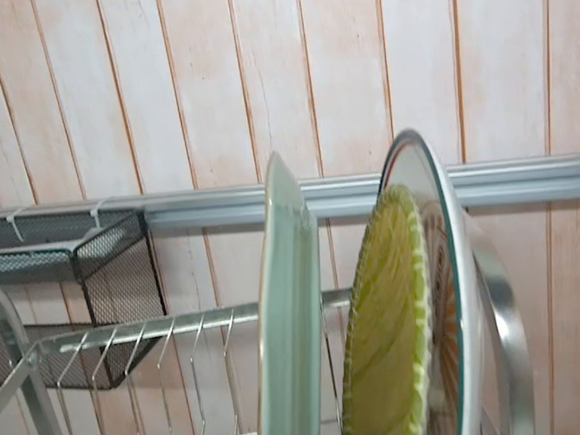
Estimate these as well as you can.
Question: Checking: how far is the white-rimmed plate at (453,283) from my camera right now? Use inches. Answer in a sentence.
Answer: The camera sees the white-rimmed plate at (453,283) at a depth of 7.9 inches.

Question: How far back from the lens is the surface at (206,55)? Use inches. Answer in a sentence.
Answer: Looking through the camera, the surface at (206,55) is about 21.4 inches away.

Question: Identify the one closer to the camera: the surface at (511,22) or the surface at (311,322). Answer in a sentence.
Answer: Between the surface at (511,22) and the surface at (311,322), the one that comes first in depth is the surface at (311,322).

